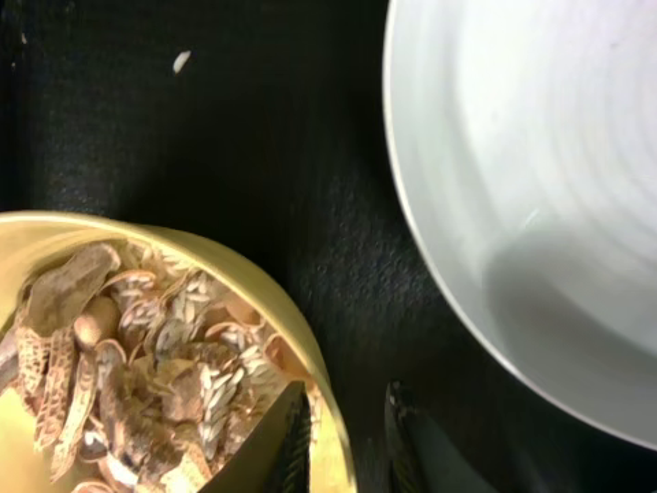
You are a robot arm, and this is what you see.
Q: camera to the spot at pixel <567, 263> distance pls
A: ~12 cm
Q: How far does the camera sit from the spot at pixel <140, 452>?
A: ~10 cm
Q: The spot at pixel <289, 102> and the spot at pixel <304, 299>: distance?
A: ~6 cm
